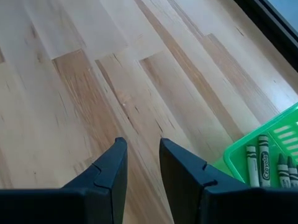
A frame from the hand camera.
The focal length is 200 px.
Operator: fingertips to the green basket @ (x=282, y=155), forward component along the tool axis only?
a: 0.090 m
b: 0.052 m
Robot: a
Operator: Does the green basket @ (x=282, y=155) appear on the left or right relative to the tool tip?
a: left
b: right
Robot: b
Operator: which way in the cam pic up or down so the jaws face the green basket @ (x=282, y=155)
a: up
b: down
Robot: b
